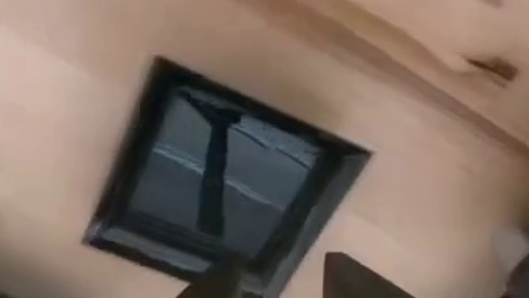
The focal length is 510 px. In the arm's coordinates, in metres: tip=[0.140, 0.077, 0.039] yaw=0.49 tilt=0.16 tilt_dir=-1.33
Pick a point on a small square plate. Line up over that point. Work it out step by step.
Small square plate: pixel (227, 185)
Going straight down, the gripper lands at: (280, 163)
Error right in the picture ≈ -0.016 m
Error up in the picture ≈ -0.007 m
Picture right, in the arm's axes = (cos(yaw), sin(yaw)) = (cos(0.49), sin(0.49)) = (0.882, 0.471)
Picture up, in the arm's axes = (-sin(yaw), cos(yaw)) = (-0.471, 0.882)
Move = error right × picture right + error up × picture up = -0.016 × (0.882, 0.471) + (-0.007) × (-0.471, 0.882) = (-0.011, -0.014) m
Target = tip + move = (0.140, 0.077) + (-0.011, -0.014) = (0.129, 0.063) m
Length of the move = √((-0.011)² + (-0.014)²) = 0.018 m
Already lined up (within 0.02 m)? 0.018 < 0.02, so yes
